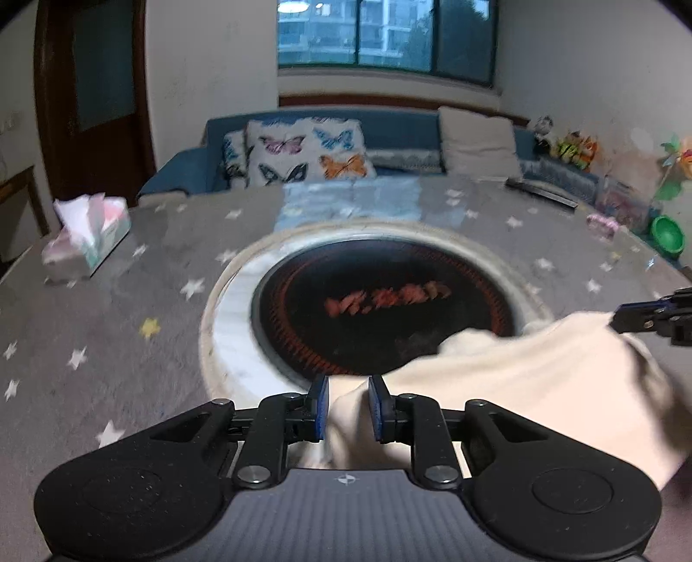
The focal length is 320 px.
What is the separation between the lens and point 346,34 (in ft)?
6.236

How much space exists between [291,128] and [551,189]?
1228mm

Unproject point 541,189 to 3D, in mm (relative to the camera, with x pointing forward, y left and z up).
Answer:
(551, -401, 238)

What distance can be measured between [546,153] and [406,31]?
1539mm

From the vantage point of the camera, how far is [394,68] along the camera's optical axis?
7.030 feet

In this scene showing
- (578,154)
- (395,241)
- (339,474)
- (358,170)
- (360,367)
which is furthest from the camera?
(578,154)

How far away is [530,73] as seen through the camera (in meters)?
1.879

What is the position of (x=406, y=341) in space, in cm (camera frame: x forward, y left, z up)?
(23.9, -4.4, -2.8)

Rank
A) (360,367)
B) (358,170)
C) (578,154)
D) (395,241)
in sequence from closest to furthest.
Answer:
(360,367)
(395,241)
(358,170)
(578,154)

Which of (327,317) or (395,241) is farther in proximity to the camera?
(395,241)

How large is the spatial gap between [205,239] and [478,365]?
0.327m

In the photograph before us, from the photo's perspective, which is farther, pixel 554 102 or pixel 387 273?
pixel 554 102

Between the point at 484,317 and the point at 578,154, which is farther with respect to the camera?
the point at 578,154

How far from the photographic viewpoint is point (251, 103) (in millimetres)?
1548

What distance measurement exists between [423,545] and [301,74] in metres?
2.482

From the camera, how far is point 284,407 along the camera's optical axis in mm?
93

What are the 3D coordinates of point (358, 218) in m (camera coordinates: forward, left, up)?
(0.401, -0.013, 0.109)

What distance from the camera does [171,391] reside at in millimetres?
186

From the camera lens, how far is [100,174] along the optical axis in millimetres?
1530

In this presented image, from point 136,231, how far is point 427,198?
443 millimetres

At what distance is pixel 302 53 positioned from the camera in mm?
1925

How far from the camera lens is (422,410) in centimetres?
9.1

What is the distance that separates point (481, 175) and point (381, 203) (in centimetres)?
164.0
